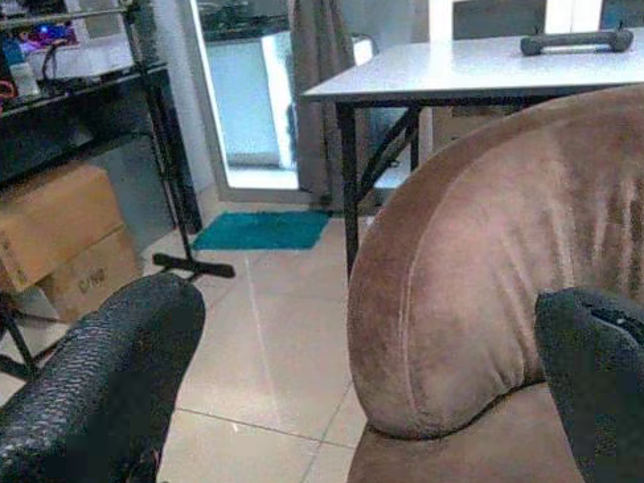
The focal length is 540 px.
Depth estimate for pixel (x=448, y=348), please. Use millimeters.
about 620mm
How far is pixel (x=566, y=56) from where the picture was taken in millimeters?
about 1021mm
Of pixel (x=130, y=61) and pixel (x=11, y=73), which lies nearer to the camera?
pixel (x=11, y=73)
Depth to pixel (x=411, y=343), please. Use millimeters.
about 604mm
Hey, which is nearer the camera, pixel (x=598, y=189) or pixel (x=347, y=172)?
pixel (x=598, y=189)
